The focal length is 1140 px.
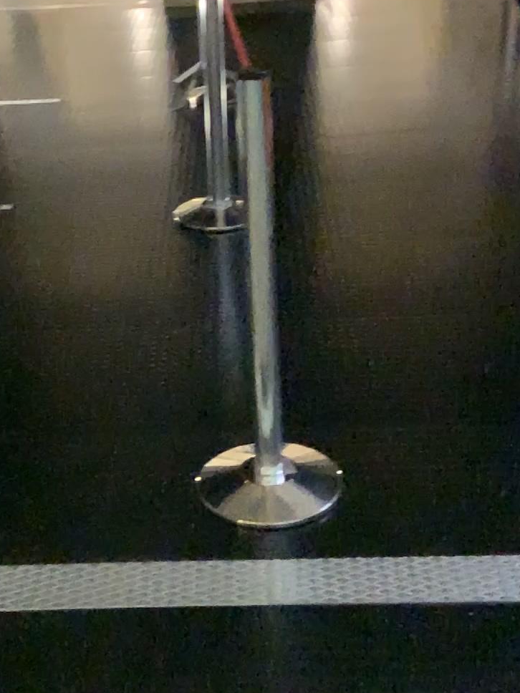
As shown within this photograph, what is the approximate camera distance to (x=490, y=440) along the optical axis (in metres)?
2.93

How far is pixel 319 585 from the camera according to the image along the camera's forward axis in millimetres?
2432

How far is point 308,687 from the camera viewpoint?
2183 mm

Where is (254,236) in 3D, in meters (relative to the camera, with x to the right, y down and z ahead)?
(-0.01, -0.24, 2.46)

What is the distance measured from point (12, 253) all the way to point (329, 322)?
1.29 metres

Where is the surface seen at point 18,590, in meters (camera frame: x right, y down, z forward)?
(-0.52, 0.53, 2.43)

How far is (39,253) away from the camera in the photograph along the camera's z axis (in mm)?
4083

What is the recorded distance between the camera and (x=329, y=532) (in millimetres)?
2598

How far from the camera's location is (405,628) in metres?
2.32

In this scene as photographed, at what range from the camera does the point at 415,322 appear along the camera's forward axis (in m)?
3.50

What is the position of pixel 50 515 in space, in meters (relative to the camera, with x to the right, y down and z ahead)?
(-0.50, 0.40, 2.68)

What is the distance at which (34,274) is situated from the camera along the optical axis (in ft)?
12.9

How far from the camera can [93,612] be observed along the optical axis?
93.9 inches
